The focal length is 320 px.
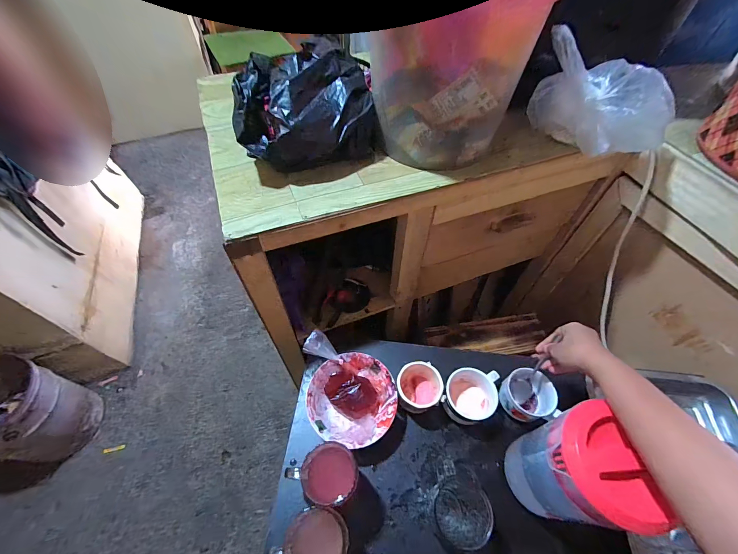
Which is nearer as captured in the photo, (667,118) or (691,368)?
(667,118)

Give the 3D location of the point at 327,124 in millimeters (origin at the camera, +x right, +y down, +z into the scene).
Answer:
(-61, -226, 477)

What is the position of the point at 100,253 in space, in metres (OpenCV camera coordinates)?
(-1.249, -0.107, 1.499)

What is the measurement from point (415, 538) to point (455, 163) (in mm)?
597

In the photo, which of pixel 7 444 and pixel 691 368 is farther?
pixel 7 444

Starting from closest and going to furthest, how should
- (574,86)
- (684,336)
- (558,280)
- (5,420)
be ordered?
(574,86)
(684,336)
(558,280)
(5,420)

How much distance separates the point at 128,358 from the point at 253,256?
1.388m

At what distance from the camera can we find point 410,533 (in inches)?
19.60

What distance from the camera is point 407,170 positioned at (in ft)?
1.778

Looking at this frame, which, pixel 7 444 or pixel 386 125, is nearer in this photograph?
pixel 386 125

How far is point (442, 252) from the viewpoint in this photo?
2.344 feet

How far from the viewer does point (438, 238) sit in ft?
2.123

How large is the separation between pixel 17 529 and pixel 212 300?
40.11 inches

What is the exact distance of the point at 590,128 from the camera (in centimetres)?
50.8

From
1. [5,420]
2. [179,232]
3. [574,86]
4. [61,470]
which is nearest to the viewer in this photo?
[574,86]

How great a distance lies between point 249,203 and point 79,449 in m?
1.429

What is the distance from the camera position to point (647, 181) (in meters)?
0.630

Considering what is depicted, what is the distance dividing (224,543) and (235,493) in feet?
0.458

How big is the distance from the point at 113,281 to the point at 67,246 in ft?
0.953

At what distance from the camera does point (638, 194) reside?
2.151 feet

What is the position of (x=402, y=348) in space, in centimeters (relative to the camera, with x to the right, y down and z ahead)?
(7.1, 15.1, 68.0)

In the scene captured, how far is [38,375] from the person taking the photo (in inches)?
42.58

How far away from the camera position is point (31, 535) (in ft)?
3.683
